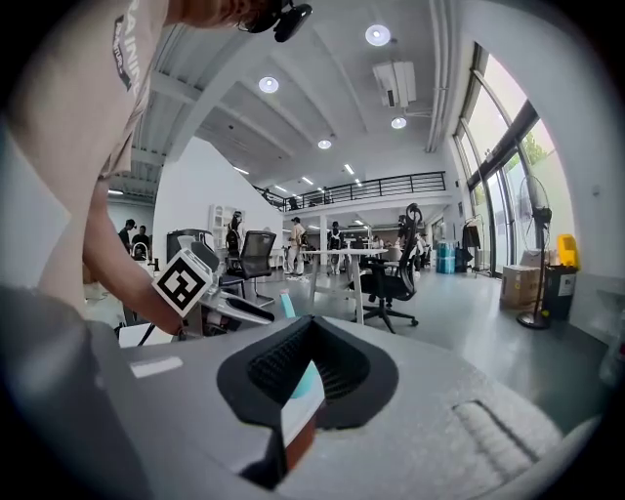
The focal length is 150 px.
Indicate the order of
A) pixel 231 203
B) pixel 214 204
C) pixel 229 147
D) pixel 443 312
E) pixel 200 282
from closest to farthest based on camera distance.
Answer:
pixel 200 282, pixel 443 312, pixel 214 204, pixel 231 203, pixel 229 147

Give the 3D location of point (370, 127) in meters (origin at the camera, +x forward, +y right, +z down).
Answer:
(4.942, 2.413, -5.014)

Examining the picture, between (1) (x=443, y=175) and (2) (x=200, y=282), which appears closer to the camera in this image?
(2) (x=200, y=282)

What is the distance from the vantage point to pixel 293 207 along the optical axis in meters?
7.503

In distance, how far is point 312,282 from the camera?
1.189m

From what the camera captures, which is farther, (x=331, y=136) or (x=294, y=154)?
(x=294, y=154)

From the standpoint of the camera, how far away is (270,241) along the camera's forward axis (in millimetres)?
1941

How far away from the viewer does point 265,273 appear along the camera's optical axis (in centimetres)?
189.1

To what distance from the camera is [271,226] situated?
5.410m

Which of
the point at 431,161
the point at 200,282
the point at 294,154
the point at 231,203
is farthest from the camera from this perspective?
the point at 294,154

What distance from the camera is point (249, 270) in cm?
169.8

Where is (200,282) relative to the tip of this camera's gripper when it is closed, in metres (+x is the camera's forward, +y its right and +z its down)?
(0.064, -0.145, -0.005)

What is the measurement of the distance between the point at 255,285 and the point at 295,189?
281.90 inches

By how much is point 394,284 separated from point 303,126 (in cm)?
697.7

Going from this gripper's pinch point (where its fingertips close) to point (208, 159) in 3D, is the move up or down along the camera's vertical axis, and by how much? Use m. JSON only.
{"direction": "up", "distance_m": 2.345}

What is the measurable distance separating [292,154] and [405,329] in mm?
8328

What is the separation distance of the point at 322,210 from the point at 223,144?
565.5 centimetres

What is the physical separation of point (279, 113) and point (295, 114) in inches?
26.83

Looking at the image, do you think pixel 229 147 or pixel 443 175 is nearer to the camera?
pixel 443 175

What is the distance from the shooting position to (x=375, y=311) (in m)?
1.319

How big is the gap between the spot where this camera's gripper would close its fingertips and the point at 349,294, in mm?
1014

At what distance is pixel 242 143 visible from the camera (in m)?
5.653

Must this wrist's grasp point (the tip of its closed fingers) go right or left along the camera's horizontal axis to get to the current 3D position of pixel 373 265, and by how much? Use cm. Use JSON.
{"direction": "right", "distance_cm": 48.4}

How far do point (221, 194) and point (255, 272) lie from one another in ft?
9.955

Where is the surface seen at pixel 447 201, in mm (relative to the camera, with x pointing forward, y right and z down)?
(4084, 4833, -1643)

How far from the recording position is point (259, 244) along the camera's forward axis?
5.904 ft

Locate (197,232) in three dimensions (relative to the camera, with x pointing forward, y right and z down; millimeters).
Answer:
(2050, -1871, -237)
